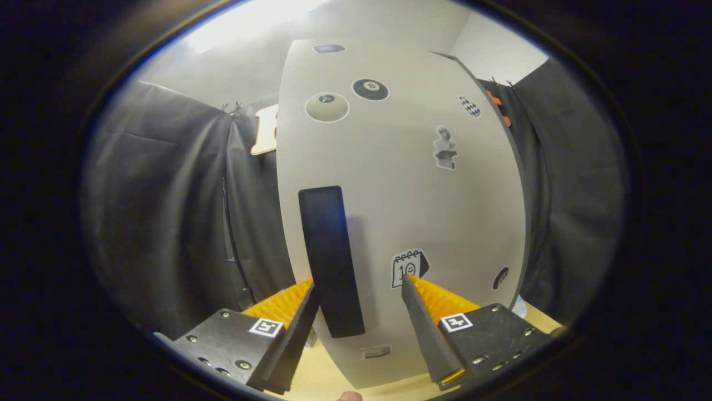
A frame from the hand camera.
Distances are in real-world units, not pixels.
how far away is point (273,89) from point (214,211)
Answer:
Approximately 89.3 centimetres.
Now determine: point (226,135) or point (207,241), which is farther from the camera?
Answer:
Point (226,135).
Estimate depth: point (262,126).
Answer:
Approximately 74.6 centimetres.
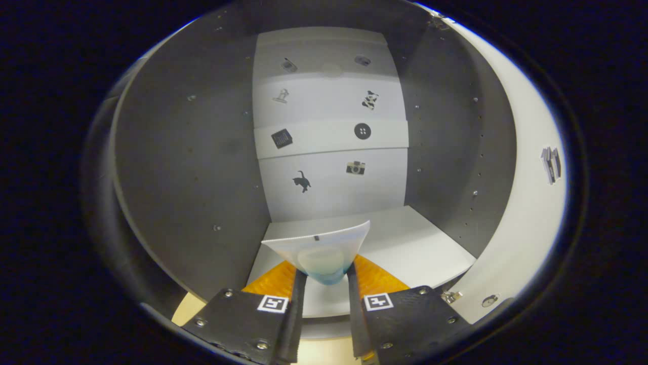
how far away is the white shelf board located at (329,137) from the white bottom shelf located at (425,248)
Answer:
Approximately 30.7 centimetres.
Now determine: the open cabinet located at (193,167) or the white shelf board located at (329,137), which is farther from the camera?
Answer:
The white shelf board.
Estimate depth: the white bottom shelf located at (425,248).
Answer:
Approximately 22.7 centimetres.
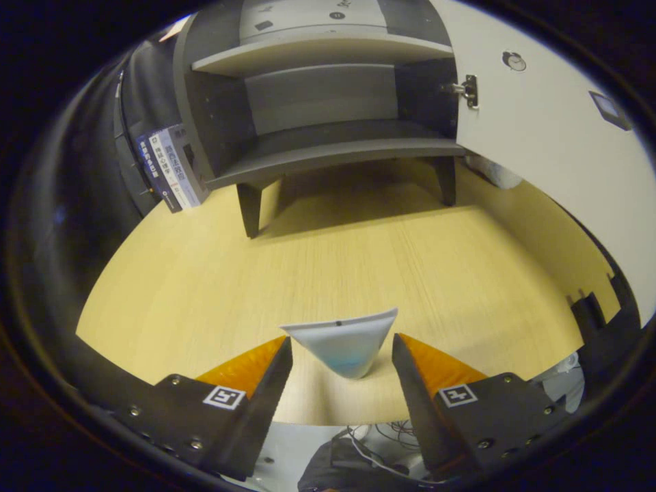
how far away is the light wooden tabletop located at (190,287) from the small dark grey cabinet located at (320,147)
Answer:
Approximately 29.7 centimetres.
Now determine: point (371,229) or the small dark grey cabinet located at (320,147), which is farther from the camera?
Answer:
Point (371,229).
Estimate depth: point (391,212).
Answer:
Approximately 35.4 centimetres.
